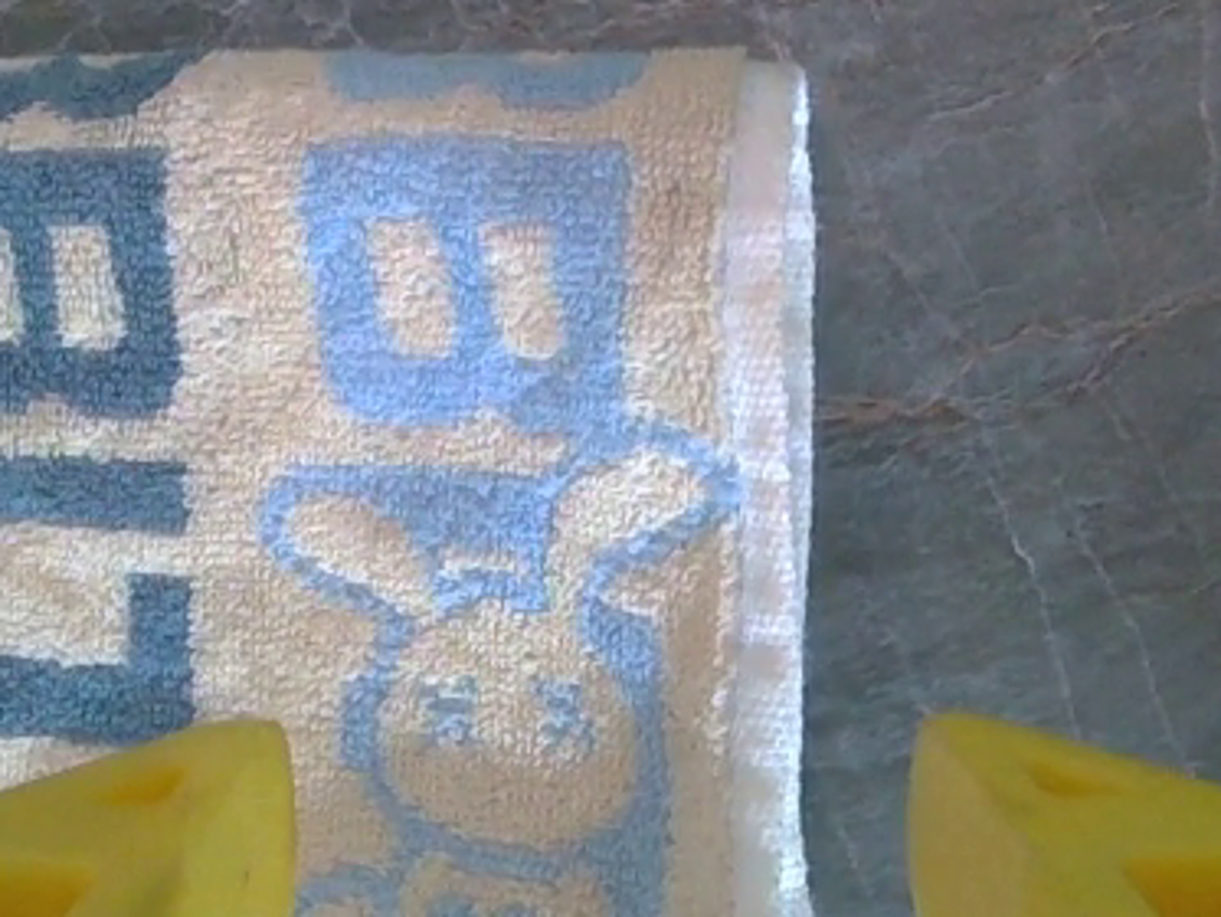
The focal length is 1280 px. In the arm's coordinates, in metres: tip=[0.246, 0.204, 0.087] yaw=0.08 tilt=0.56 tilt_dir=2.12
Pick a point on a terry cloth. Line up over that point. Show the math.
Terry cloth: pixel (11, 420)
Going straight down, the gripper lands at: (722, 633)
Offset right in the picture ≈ -0.093 m
Offset up in the picture ≈ 0.023 m
Picture right, in the arm's axes = (cos(yaw), sin(yaw)) = (cos(0.08), sin(0.08)) = (0.997, 0.080)
Picture up, in the arm's axes = (-sin(yaw), cos(yaw)) = (-0.080, 0.997)
Move = offset right · picture right + offset up · picture up = -0.093 · (0.997, 0.080) + 0.023 · (-0.080, 0.997) = (-0.095, 0.015) m
Target = tip + move = (0.246, 0.204) + (-0.095, 0.015) = (0.151, 0.219) m
Distance to move = √((-0.095)² + 0.015²) = 0.096 m
Lined up before moving (within 0.02 m)? 0.096 ≥ 0.02, so no
